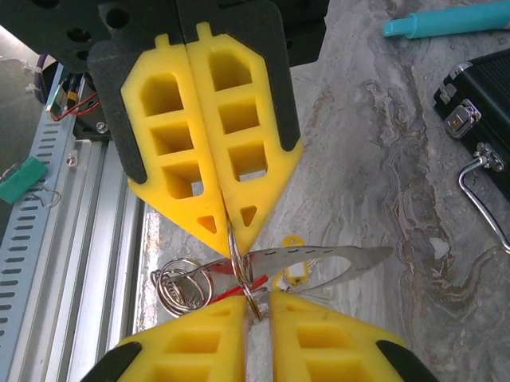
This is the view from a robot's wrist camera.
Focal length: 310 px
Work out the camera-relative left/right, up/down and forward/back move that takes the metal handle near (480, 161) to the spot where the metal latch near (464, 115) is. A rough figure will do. left 0 inches; up 2 inches; forward 0 inches
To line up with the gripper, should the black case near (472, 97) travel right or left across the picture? left
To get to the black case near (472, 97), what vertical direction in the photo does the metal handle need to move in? up
